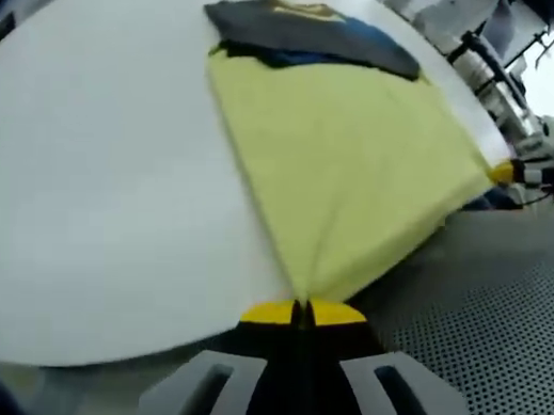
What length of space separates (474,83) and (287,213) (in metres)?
2.027

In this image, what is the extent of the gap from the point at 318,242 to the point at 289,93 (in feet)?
0.411

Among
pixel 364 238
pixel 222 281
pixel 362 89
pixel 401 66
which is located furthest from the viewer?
pixel 401 66

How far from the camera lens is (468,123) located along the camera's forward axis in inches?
11.14

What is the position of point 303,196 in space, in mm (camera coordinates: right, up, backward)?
(17, 7, -143)

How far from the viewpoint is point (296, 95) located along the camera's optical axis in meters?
0.175

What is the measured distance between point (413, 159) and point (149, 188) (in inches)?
8.56

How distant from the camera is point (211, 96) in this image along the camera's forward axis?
158 millimetres

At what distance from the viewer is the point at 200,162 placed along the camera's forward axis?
0.447 ft

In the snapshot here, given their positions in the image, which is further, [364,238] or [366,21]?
[366,21]

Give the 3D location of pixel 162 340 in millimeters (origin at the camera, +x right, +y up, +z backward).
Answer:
(-63, -70, -95)

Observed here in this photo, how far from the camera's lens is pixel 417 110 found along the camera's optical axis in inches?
8.93

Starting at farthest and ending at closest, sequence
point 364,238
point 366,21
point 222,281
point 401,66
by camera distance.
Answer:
point 366,21 > point 401,66 > point 364,238 > point 222,281

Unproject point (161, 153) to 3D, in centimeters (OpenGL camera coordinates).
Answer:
(-7.6, 3.5, -13.2)

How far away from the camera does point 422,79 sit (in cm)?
28.0

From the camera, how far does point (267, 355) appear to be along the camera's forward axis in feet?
0.213

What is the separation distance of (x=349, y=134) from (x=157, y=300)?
17.9 cm

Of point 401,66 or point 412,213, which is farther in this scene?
point 401,66

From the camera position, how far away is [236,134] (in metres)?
0.148

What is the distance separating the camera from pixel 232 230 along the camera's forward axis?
0.126 m

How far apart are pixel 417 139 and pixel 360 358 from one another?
0.729 feet

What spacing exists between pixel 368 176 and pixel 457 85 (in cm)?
49.4

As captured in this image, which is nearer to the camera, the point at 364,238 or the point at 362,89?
the point at 364,238
